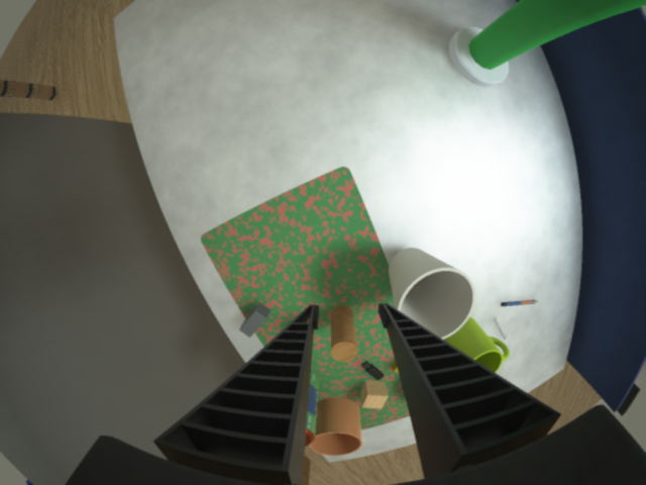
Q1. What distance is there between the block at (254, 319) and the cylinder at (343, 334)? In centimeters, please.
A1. 12.7

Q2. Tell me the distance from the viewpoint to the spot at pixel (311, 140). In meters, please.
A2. 0.290

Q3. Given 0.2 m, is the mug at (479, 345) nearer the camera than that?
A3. No

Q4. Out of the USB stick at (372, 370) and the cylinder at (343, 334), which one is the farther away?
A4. USB stick

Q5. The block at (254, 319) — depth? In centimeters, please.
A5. 33.1

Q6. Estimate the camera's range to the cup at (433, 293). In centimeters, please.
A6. 30.0

